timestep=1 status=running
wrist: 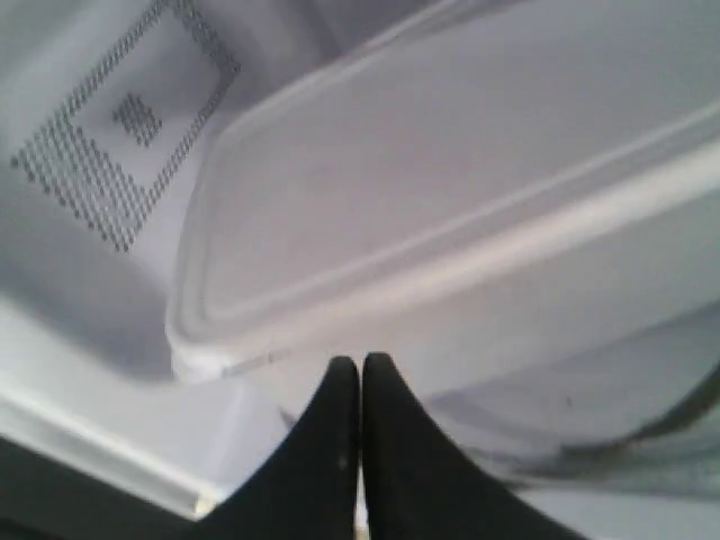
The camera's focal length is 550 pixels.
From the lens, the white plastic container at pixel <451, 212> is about 14 cm away.
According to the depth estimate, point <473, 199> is 13 cm from the camera.
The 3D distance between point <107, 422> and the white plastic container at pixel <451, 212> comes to 14 cm.
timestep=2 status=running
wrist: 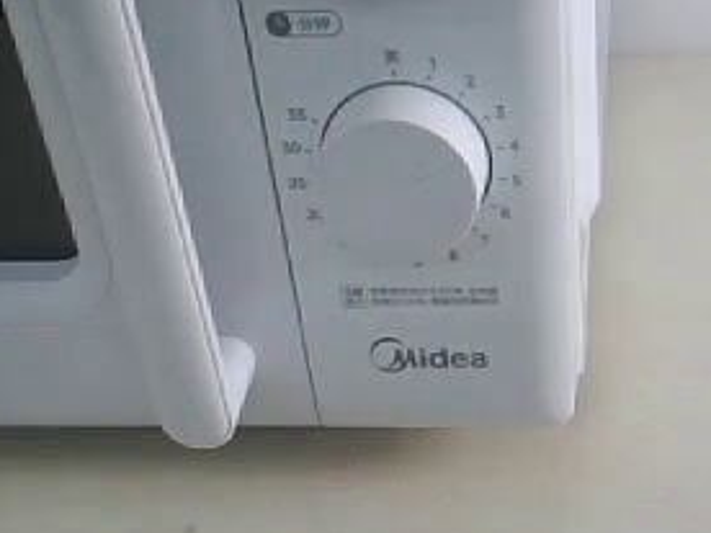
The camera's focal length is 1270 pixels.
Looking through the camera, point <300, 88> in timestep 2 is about 34 cm away.
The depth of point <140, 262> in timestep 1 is 22 cm.
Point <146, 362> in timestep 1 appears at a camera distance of 20 cm.
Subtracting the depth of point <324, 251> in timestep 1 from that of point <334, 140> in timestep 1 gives 4 cm.
